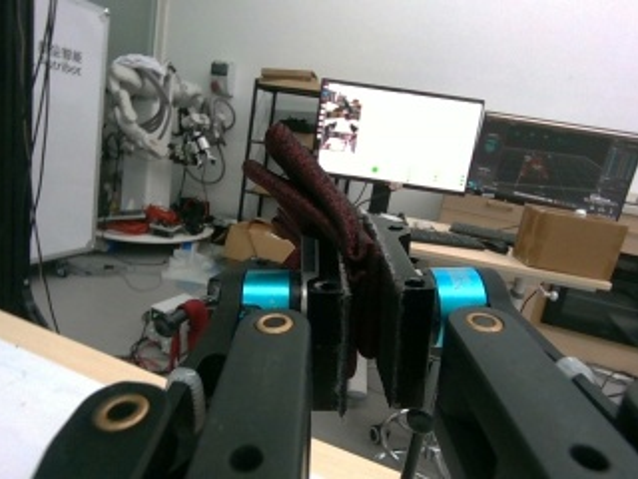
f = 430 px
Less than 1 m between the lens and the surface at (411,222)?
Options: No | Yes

No

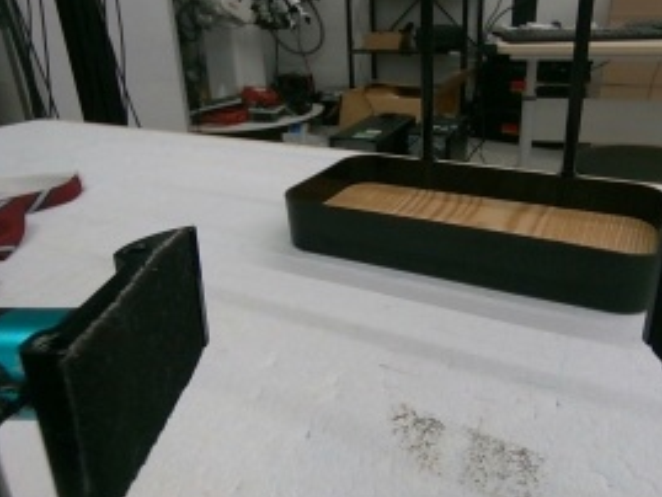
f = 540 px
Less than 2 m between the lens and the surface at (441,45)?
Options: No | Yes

No

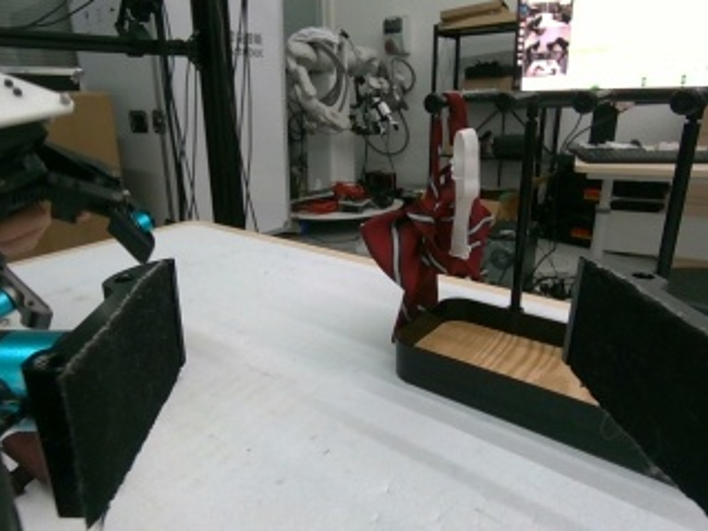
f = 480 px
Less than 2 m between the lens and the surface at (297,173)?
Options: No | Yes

No

